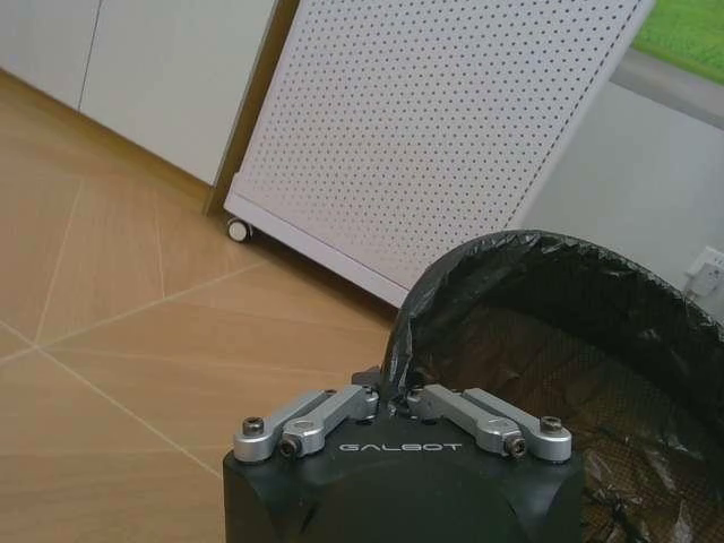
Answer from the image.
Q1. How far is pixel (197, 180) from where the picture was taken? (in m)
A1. 1.011 meters

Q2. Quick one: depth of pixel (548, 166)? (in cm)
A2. 76.3 centimeters

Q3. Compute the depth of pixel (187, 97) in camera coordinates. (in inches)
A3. 37.7 inches

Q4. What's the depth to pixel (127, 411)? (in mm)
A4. 465 millimeters

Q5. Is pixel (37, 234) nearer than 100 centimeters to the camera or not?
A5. yep

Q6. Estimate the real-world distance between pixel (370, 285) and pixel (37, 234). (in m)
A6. 0.565 meters

